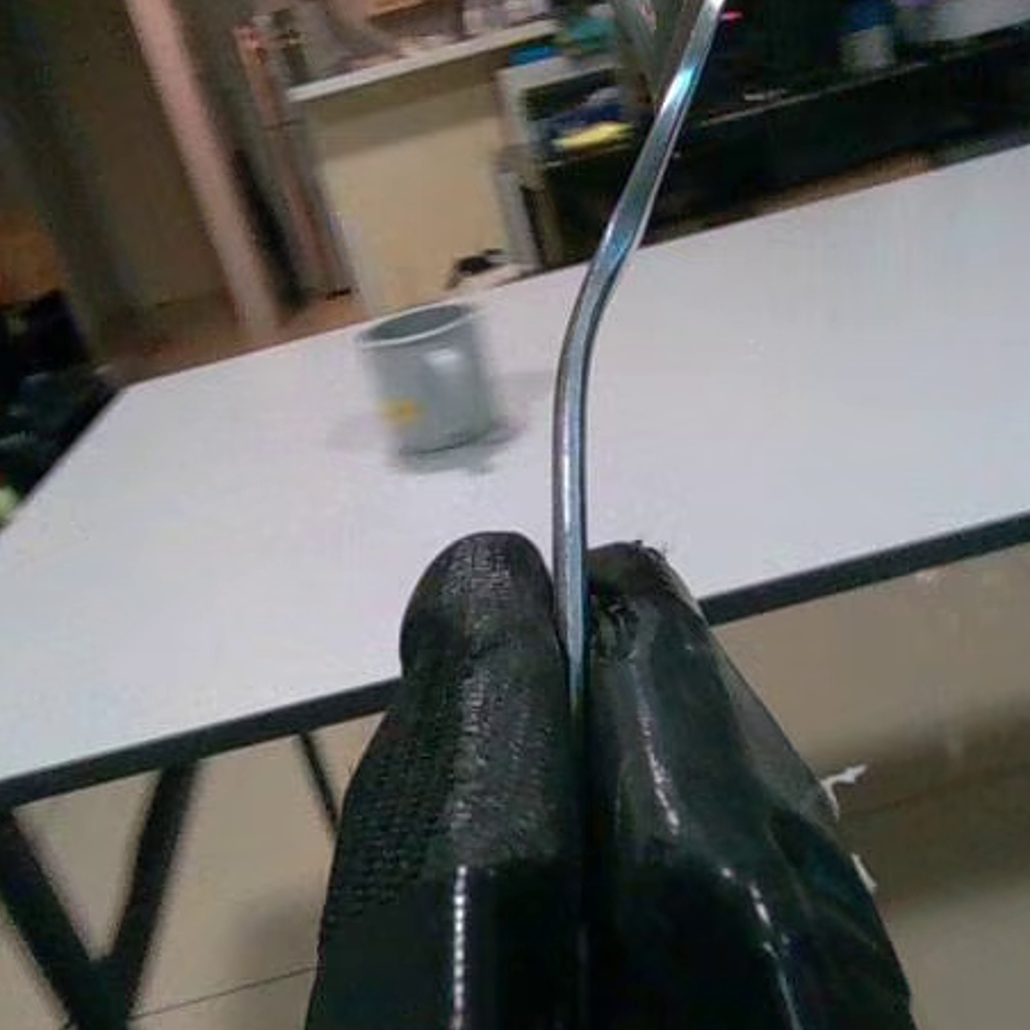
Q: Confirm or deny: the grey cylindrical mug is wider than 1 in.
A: Yes.
